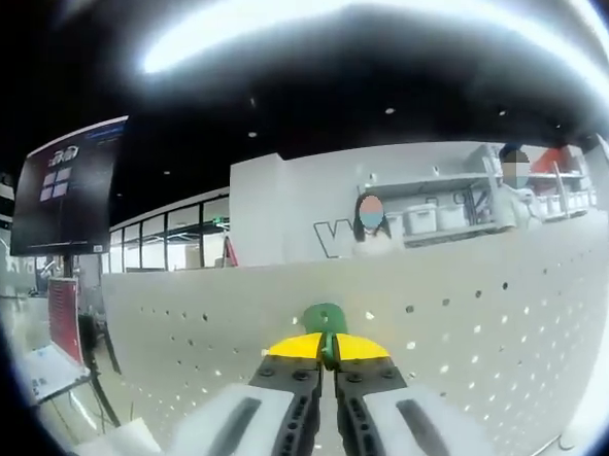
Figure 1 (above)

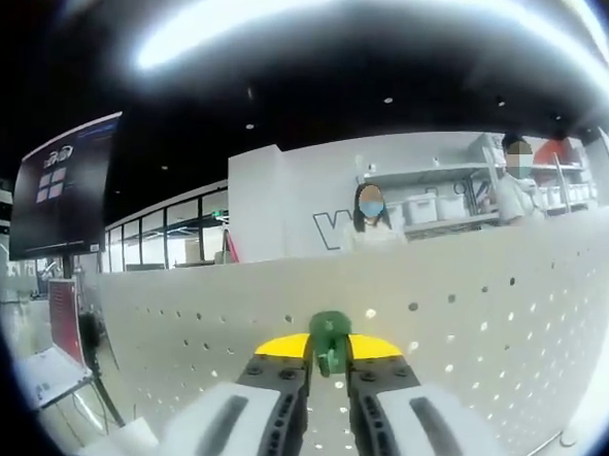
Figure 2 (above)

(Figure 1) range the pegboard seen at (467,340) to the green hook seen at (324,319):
10 cm
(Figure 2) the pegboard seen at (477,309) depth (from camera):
10 cm
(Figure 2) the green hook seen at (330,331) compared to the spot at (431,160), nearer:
The green hook seen at (330,331)
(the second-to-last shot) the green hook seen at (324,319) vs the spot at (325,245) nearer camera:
The green hook seen at (324,319)
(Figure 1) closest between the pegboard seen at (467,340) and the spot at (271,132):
The pegboard seen at (467,340)
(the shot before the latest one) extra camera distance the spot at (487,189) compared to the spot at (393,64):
52 cm
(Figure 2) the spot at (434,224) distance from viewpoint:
171 cm
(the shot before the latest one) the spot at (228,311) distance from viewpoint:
15 cm
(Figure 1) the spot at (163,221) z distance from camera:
407 cm
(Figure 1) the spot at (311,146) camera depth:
270 cm
